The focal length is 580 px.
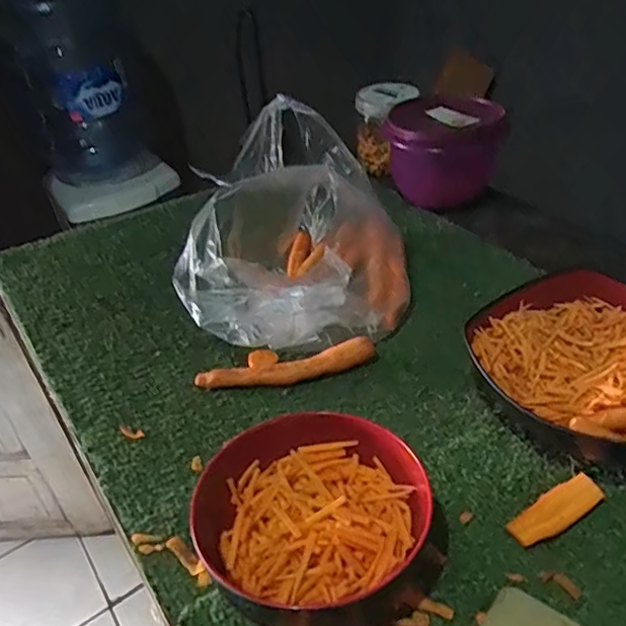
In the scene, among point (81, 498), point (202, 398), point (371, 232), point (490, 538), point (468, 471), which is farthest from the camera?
point (81, 498)

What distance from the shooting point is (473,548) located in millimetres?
383

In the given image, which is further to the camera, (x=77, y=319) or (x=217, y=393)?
(x=77, y=319)

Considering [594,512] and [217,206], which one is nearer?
[594,512]

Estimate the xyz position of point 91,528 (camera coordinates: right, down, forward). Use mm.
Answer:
(-613, 596, 1596)

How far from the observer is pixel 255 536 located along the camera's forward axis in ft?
1.22

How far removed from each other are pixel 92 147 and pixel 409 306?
1059 mm

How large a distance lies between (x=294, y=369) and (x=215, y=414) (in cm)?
8.0

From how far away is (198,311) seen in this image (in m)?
0.49

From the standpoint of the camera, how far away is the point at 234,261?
53.1cm

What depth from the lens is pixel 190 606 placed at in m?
0.36

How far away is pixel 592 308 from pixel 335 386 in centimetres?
23.2

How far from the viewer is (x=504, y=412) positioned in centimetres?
47.4

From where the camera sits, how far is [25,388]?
126.3cm

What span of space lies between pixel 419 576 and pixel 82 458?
28.4 cm

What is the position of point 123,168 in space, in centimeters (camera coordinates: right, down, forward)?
(-44.6, -33.9, 135.3)

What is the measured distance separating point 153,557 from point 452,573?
0.648 feet

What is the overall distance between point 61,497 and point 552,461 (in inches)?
56.33

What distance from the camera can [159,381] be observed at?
1.750ft

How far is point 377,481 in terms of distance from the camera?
39.3 cm

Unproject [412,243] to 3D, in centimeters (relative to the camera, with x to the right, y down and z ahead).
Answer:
(12.2, -8.5, 70.5)

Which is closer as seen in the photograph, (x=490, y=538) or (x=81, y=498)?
(x=490, y=538)

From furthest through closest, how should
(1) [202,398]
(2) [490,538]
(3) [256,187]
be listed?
(3) [256,187]
(1) [202,398]
(2) [490,538]
